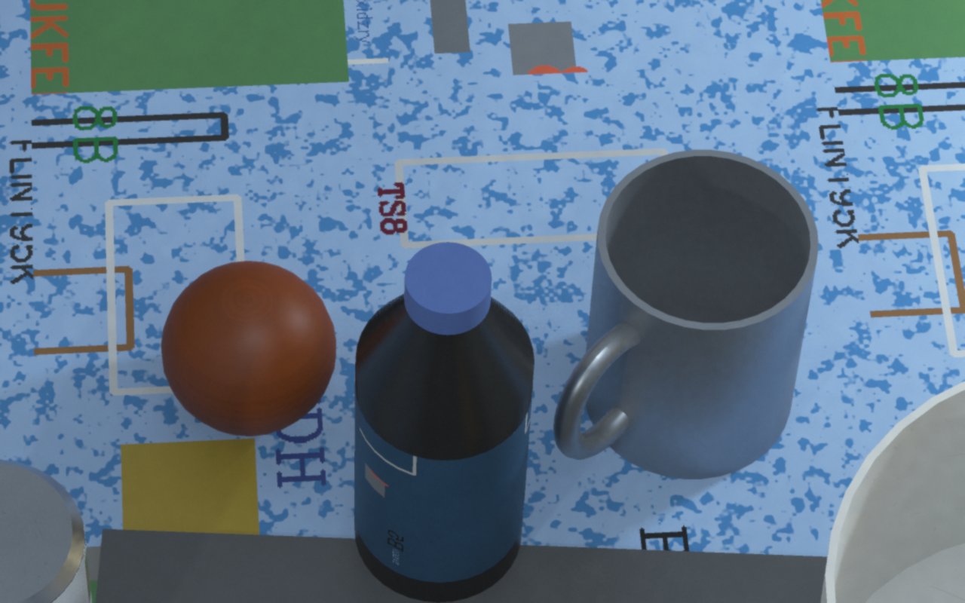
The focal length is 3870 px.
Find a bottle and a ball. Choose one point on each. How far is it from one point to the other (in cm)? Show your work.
Bottle: at (442, 430), depth: about 135.4 cm
Ball: at (249, 348), depth: about 144.1 cm
Offset in the image plane: about 7.8 cm
Depth offset = 144.1 - 135.4 = 8.7 cm
Distance = sqrt(offset in the image plane^2 + depth offset^2) = sqrt(7.8^2 + 8.7^2) = 11.7 cm
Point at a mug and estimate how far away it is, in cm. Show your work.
Pixel: (700, 270)
Edges: (660, 474), (722, 152)
Size in pixels = sqrt((722 - 660)^2 + (474 - 152)^2) = 328 px
Physical size: about 12.9 cm
Distance from the camera = focal length * physical size / size in pixels = 3870 * 12.9 / 328 = 152.2 cm
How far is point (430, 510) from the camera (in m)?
1.397
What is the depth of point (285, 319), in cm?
144.7
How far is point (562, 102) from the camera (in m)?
1.588
